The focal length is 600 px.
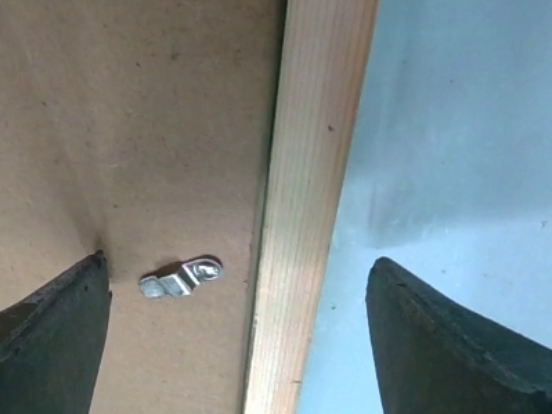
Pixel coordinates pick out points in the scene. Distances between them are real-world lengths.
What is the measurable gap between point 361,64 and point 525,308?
0.095 meters

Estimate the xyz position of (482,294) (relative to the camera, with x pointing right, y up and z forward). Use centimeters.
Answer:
(5.6, -2.4, 16.7)

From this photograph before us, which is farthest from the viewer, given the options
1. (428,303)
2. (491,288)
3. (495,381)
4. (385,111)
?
(491,288)

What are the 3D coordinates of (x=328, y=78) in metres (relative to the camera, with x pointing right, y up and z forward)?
(0.010, 0.024, 0.112)

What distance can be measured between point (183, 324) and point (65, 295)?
5.6cm

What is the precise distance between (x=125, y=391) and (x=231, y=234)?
0.075 meters

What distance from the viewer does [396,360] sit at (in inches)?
4.83

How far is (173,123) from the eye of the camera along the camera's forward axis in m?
0.127

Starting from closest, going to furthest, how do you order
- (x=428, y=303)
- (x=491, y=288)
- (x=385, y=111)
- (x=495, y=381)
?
(x=495, y=381), (x=428, y=303), (x=385, y=111), (x=491, y=288)

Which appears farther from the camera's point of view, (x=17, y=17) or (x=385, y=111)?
(x=385, y=111)

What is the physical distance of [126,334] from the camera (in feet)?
0.557

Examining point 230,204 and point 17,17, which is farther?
point 230,204

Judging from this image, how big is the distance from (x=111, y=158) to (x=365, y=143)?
58 mm

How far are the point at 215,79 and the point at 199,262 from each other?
5.0cm

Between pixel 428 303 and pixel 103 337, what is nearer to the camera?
pixel 428 303

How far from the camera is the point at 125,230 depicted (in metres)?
0.146

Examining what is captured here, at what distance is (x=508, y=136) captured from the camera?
0.137 meters

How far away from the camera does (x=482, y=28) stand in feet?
0.401

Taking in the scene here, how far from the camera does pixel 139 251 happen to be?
0.150 metres

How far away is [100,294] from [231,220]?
35mm

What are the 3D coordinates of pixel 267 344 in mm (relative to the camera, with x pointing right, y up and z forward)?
(-2, -36, 158)

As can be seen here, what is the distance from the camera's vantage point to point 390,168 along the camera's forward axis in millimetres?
143

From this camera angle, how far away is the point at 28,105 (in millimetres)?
126
